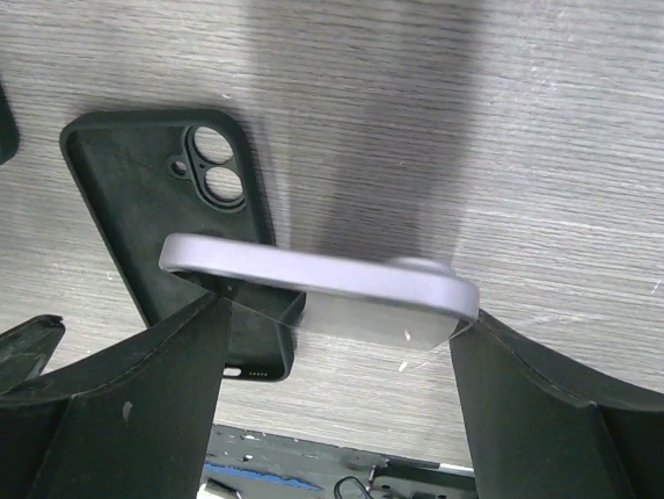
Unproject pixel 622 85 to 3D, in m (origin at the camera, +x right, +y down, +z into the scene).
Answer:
(0.094, -0.053, 0.143)

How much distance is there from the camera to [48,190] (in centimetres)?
20.8

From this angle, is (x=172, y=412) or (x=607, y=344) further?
(x=607, y=344)

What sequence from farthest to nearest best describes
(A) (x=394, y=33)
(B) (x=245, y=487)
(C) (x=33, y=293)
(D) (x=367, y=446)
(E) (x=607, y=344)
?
(B) (x=245, y=487), (D) (x=367, y=446), (C) (x=33, y=293), (E) (x=607, y=344), (A) (x=394, y=33)

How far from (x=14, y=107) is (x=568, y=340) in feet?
0.866

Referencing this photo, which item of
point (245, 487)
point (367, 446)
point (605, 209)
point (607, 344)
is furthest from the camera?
point (245, 487)

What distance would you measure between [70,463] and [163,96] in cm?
14.0

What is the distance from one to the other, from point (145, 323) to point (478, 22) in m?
0.212

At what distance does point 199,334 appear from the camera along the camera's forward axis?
118 mm

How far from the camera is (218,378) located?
134mm

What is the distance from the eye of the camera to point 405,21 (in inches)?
5.58

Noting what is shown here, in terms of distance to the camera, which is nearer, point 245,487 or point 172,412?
point 172,412

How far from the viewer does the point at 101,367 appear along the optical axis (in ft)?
0.279

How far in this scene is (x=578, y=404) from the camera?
0.064m

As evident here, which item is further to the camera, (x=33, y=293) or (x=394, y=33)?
(x=33, y=293)

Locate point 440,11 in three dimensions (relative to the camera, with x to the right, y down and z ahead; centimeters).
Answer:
(3.4, -7.4, 13.8)

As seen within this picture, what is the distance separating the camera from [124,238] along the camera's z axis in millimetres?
214

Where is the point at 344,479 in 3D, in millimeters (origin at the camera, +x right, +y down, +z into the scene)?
(9, 167, 328)

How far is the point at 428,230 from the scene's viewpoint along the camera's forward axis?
18.9cm

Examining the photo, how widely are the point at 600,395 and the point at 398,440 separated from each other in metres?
0.247

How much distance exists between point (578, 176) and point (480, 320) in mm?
84

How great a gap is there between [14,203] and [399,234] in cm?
18.0

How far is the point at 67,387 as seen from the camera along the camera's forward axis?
72mm
